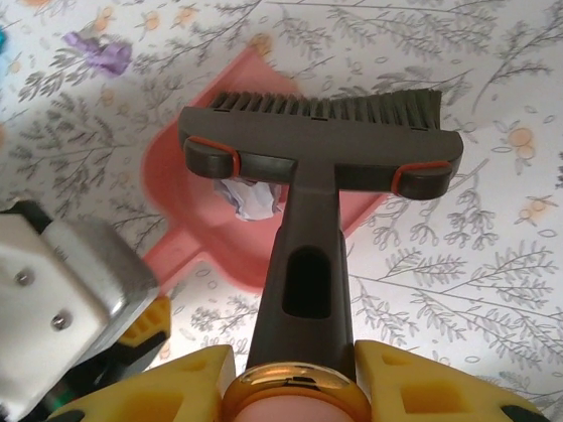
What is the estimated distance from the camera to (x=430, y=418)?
0.060 metres

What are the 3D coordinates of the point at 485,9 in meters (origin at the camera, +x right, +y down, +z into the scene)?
(0.131, -0.129, 0.249)

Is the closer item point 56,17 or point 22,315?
point 22,315

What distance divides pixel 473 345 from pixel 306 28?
9.42 inches

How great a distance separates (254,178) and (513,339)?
187mm

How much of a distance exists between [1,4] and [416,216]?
15.49 inches

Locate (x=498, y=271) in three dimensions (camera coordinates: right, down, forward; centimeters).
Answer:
(13.4, 3.7, 24.0)

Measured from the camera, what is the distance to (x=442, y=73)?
0.834 feet

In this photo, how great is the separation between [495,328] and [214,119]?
0.688 ft

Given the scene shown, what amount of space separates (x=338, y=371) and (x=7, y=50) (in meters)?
0.402

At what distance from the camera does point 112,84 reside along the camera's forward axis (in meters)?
0.315

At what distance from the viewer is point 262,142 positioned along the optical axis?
19.6 cm

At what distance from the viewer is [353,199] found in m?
0.254

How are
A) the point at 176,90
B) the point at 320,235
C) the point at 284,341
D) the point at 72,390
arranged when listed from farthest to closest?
the point at 176,90 > the point at 72,390 > the point at 320,235 > the point at 284,341

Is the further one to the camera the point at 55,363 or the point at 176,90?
the point at 176,90

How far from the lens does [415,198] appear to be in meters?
0.186

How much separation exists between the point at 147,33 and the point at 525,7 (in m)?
0.267

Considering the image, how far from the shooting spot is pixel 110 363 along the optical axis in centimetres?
18.2

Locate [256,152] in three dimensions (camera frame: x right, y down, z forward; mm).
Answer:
(-12, -28, 190)

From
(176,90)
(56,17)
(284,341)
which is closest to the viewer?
(284,341)

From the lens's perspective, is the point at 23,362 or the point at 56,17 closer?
the point at 23,362

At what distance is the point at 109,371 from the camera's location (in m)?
0.180

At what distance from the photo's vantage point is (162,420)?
0.239 ft
